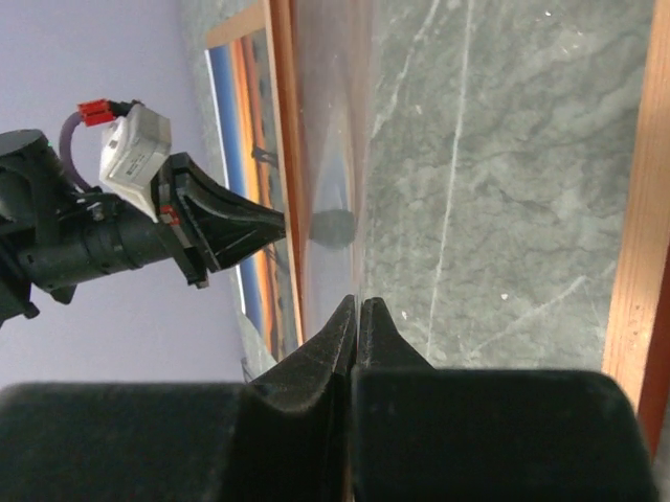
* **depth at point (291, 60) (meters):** 0.36
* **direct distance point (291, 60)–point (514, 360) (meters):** 0.28
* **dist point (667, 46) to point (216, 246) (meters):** 0.34
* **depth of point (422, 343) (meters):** 0.28
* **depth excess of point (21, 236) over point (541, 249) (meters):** 0.18
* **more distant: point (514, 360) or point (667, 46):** point (514, 360)
